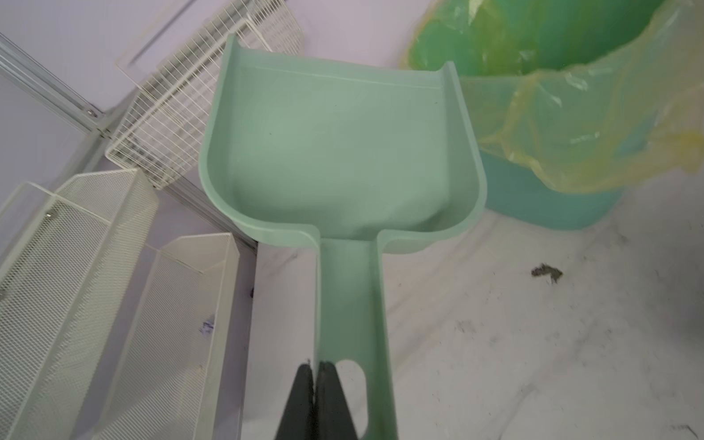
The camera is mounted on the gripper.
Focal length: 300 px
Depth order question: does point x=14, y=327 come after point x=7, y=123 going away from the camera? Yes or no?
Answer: no
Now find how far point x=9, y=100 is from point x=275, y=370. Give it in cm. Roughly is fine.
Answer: 58 cm
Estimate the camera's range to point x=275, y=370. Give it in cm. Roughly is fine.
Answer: 54 cm
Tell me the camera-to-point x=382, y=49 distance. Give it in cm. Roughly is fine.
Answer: 47 cm
